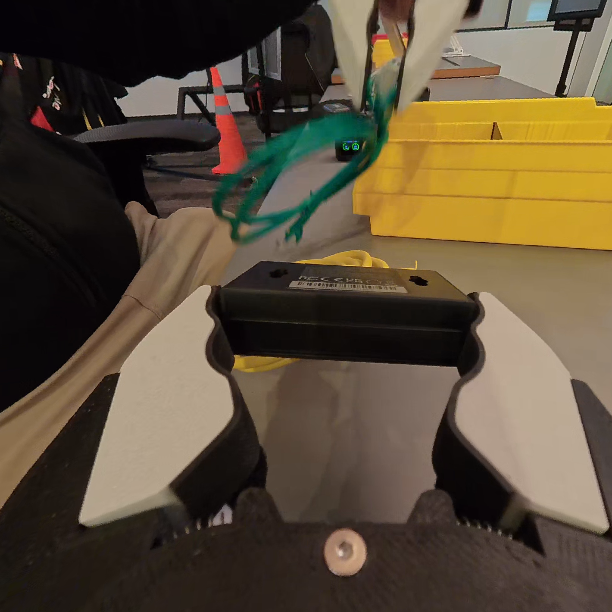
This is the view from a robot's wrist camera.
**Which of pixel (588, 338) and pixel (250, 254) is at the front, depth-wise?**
pixel (588, 338)

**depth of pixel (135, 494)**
0.062 metres

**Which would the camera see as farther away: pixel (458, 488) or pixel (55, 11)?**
pixel (55, 11)

